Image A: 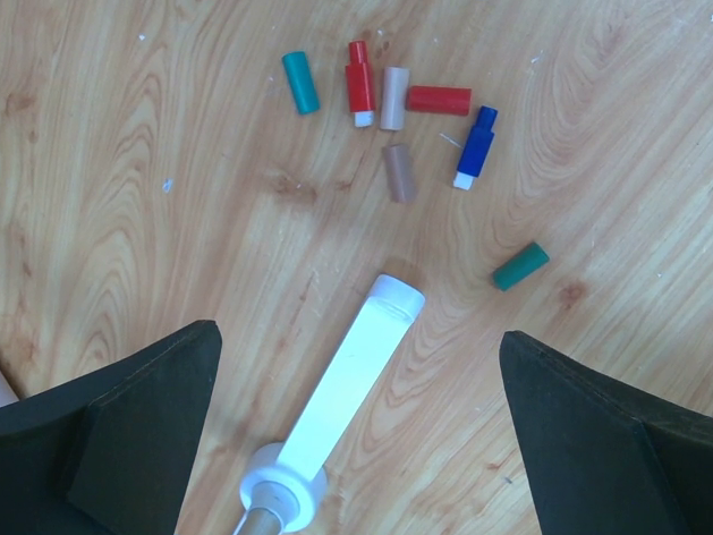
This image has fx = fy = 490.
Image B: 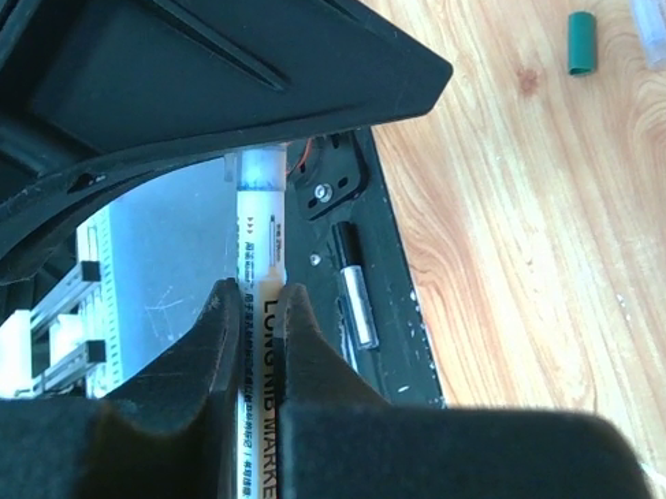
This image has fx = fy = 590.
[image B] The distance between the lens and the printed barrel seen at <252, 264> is 139 millimetres.
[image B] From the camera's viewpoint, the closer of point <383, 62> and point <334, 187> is point <383, 62>.
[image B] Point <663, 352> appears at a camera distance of 277 millimetres.
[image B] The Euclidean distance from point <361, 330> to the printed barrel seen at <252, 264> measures 274 millimetres.
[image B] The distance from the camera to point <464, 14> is 365 millimetres.
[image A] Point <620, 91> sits 234 millimetres from the camera.
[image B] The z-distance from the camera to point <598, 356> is 298 millimetres.
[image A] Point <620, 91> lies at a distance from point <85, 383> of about 252 millimetres.
